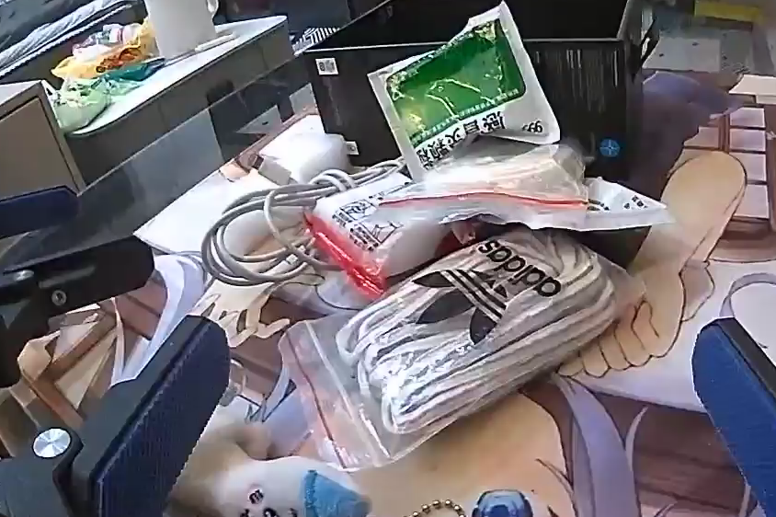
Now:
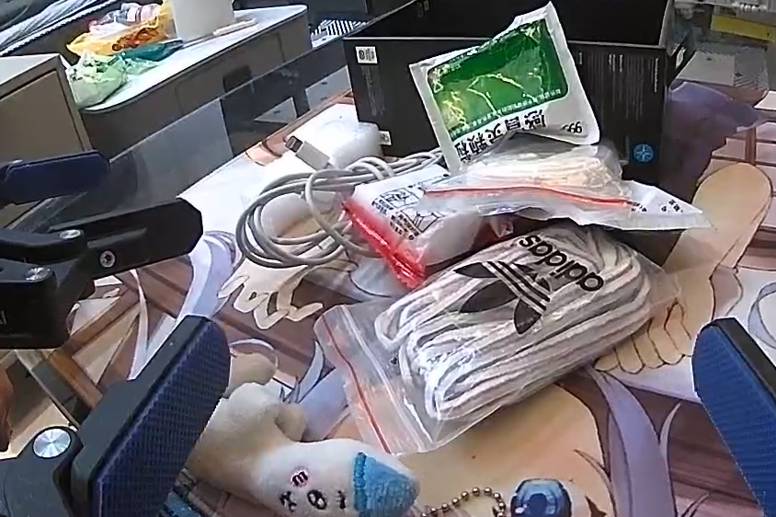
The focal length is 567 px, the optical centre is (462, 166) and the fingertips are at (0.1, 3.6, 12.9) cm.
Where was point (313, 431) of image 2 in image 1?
[279, 448]
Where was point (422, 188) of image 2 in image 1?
[381, 198]
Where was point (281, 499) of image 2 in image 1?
[241, 516]
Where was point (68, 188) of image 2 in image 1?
[43, 220]
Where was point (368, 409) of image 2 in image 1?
[326, 425]
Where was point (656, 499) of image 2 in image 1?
[621, 507]
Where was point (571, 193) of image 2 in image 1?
[526, 196]
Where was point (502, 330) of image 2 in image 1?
[458, 340]
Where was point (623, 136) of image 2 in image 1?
[587, 132]
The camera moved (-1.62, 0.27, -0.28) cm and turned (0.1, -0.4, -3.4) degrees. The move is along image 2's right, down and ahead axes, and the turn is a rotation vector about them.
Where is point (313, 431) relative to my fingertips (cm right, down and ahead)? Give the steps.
In image 1: (279, 448)
Lens distortion: too large to triangulate
Estimated depth ≈ 17.0 cm
Right of the camera ≈ -5.0 cm
Down from the camera ≈ 8.9 cm
Offset = (right, down, depth) - fingertips = (-5.0, 8.9, 17.0) - (0.1, 3.6, 12.9) = (-5.1, 5.3, 4.1) cm
Between the fingers? no
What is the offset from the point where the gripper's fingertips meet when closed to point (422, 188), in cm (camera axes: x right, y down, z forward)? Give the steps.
In image 1: (381, 198)
Lens distortion: small
Without the rotation = (381, 198) rotated by (-0.1, 0.4, 3.4) degrees = (383, 194)
Parallax in x = 383 - 422 = -39 px
Pixels from centre = 383 - 462 = -79 px
Depth = (focal length · move right - pixels from centre · move ahead) / parallax = (567 · (-1.62) - (-79) · (-0.28)) / (-39) = (-918.54 - 22.12) / (-39) = -940.66 / (-39) = 24.1 cm
Right of the camera = (x - centre x) · depth / focal length = (422 - 462) · 24.1 / 567 = -1.7 cm
Down from the camera = (y - centre y) · depth / focal length = (188 - 166) · 24.1 / 567 = 0.9 cm
Offset = (right, down, depth) - fingertips = (-1.7, 0.9, 24.1) - (0.1, 3.6, 12.9) = (-1.8, -2.7, 11.2) cm
Between the fingers? no
